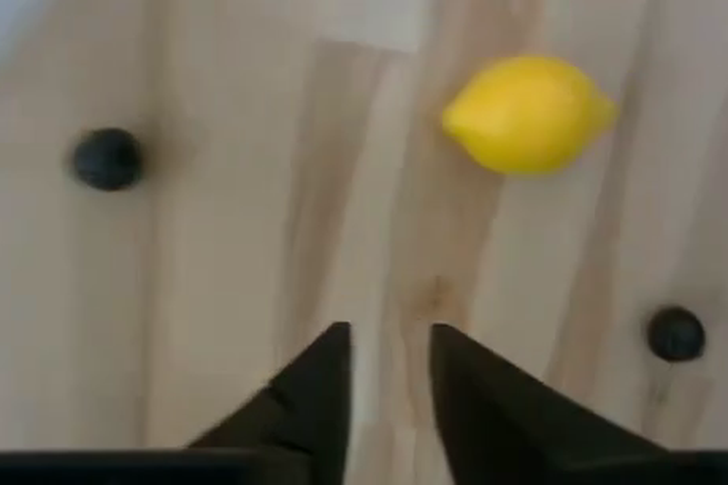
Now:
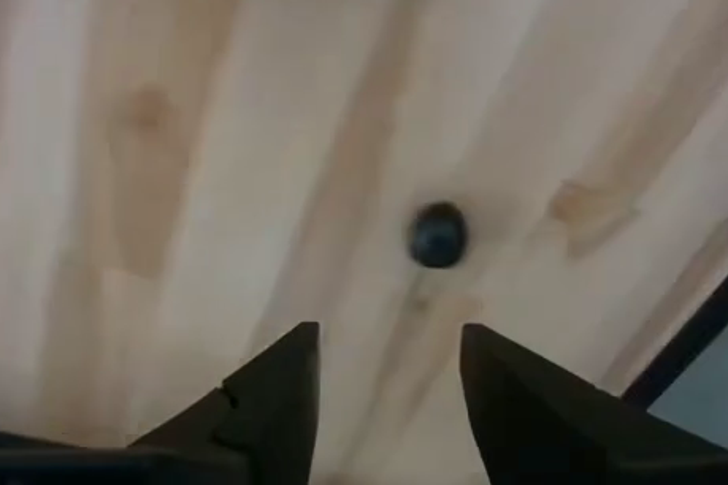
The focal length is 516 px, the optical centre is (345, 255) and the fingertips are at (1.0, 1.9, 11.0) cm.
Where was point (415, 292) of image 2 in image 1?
[655, 385]
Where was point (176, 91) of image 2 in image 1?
[453, 273]
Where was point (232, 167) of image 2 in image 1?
[497, 320]
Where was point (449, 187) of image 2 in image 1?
[670, 291]
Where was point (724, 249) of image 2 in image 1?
out of view
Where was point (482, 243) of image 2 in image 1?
[704, 330]
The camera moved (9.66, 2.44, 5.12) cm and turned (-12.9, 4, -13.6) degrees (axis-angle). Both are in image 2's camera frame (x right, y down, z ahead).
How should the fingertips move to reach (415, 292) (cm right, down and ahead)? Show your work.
Same point in image 1: (655, 385)
Lens distortion: small
With the camera's turn undone = (655, 385) rotated by (12.9, -4, 13.6) degrees = (574, 324)
Disparity in x = 574 - 415 = 159 px
Pixels from centre = 574 - 345 = 229 px
Depth = (focal length * move right - pixels from centre * move ahead) / disparity = (516 * 9.66 - 229 * 5.12) / 159 = (4984.56 - 1172.48) / 159 = 3812.08 / 159 = 24.0 cm
Right of the camera = (x - centre x) * depth / focal length = (415 - 345) * 24.0 / 516 = 3.3 cm
Down from the camera = (y - centre y) * depth / focal length = (292 - 255) * 24.0 / 516 = 1.7 cm
From the fingertips = (right, down, depth) - fingertips = (3.3, 1.7, 24.0) - (1.0, 1.9, 11.0) = (2.3, -0.2, 13.0) cm
Between the fingers? no
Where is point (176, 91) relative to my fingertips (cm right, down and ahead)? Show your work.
Same point in image 1: (453, 273)
Lens distortion: small
With the camera's turn undone = (453, 273) rotated by (12.9, -4, 13.6) degrees = (424, 178)
Disparity in x = 424 - 176 = 248 px
Pixels from centre = 424 - 345 = 79 px
Depth = (focal length * move right - pixels from centre * move ahead) / disparity = (516 * 9.66 - 79 * 5.12) / 248 = (4984.56 - 404.48) / 248 = 4580.08 / 248 = 18.5 cm
Right of the camera = (x - centre x) * depth / focal length = (176 - 345) * 18.5 / 516 = -6.1 cm
Down from the camera = (y - centre y) * depth / focal length = (91 - 255) * 18.5 / 516 = -5.9 cm
From the fingertips = (right, down, depth) - fingertips = (-6.1, -5.9, 18.5) - (1.0, 1.9, 11.0) = (-7.1, -7.8, 7.5) cm
Between the fingers? no
